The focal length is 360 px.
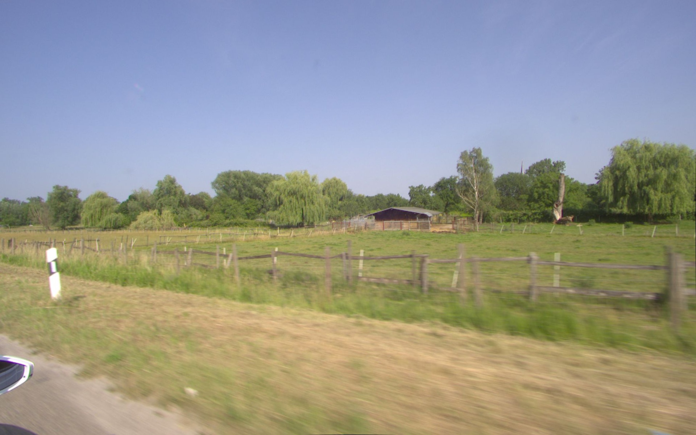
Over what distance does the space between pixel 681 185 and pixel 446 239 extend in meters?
35.3

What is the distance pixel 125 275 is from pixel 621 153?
6823cm

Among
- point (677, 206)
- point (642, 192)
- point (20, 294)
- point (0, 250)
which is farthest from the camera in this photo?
point (642, 192)

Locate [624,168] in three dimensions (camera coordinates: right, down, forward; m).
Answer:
(42.04, -8.12, 54.18)

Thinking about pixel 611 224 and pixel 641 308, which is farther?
pixel 611 224

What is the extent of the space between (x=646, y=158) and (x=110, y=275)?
67.3m

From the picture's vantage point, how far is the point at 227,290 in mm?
9252

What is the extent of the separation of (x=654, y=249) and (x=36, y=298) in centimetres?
3644

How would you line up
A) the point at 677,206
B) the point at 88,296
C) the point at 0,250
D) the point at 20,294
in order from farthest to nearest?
1. the point at 677,206
2. the point at 0,250
3. the point at 88,296
4. the point at 20,294

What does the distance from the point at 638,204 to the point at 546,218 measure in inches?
547

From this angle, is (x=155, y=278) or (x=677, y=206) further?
(x=677, y=206)

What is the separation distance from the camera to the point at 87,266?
13.3 m

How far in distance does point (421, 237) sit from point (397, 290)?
36751 millimetres

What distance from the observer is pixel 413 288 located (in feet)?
33.6

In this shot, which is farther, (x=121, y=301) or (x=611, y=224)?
(x=611, y=224)

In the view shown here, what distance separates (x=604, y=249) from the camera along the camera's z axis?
2965 cm

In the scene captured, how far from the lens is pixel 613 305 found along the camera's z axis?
27.5 ft

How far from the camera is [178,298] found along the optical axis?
846 centimetres

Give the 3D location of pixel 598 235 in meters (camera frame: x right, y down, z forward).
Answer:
(30.74, 1.30, 43.82)

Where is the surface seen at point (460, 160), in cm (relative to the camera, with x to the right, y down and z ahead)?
(2084, -1140, 6636)

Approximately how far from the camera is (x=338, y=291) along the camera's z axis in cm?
1114

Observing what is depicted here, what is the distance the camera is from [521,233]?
47092 mm

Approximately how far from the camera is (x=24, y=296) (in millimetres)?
6521
